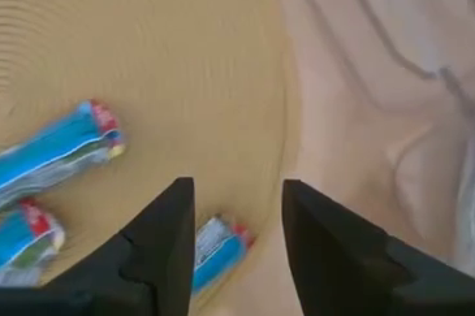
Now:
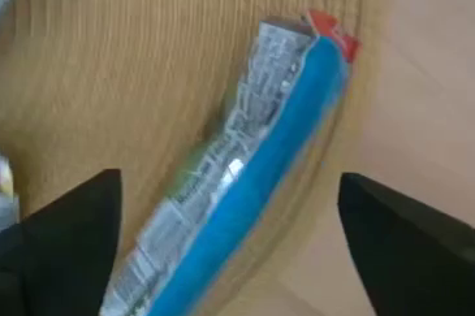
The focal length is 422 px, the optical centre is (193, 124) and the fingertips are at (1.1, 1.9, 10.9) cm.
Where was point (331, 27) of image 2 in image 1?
[243, 231]
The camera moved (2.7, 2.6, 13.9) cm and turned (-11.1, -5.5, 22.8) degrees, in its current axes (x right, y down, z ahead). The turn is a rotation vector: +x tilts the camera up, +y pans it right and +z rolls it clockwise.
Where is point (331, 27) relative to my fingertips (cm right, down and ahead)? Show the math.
Same point in image 1: (243, 231)
Lens distortion: small
Without the rotation = (243, 231) rotated by (11.1, 5.5, -22.8) degrees = (304, 115)
Disparity in y = 115 - 27 = 88 px
Pixels from centre = 115 - 124 = -9 px
Depth = (focal length * move down - pixels from centre * move ahead) / disparity = (422 * 2.6 - (-9) * 13.9) / 88 = (1097.2 - (-125.1)) / 88 = 1222.3 / 88 = 13.9 cm
Right of the camera = (x - centre x) * depth / focal length = (331 - 193) * 13.9 / 422 = 4.5 cm
Down from the camera = (y - centre y) * depth / focal length = (27 - 124) * 13.9 / 422 = -3.2 cm
From the fingertips = (right, down, depth) - fingertips = (4.5, -3.2, 13.9) - (1.1, 1.9, 10.9) = (3.4, -5.1, 3.0) cm
Between the fingers? no
